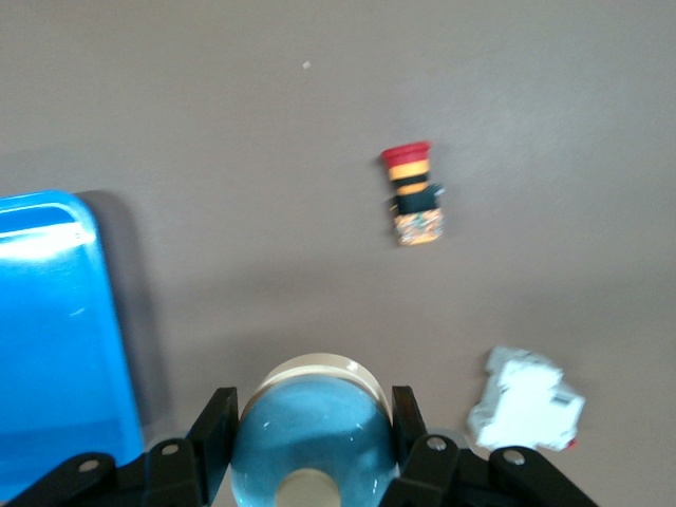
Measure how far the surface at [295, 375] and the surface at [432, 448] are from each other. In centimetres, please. 5.7 centimetres.
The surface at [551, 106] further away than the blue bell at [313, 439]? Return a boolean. True
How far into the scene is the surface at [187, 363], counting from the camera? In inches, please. 14.7 inches.
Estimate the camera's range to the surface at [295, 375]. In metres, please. 0.148 metres.
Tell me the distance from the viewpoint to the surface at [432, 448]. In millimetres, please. 110 millimetres.
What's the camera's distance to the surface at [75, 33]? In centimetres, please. 34.7 centimetres.
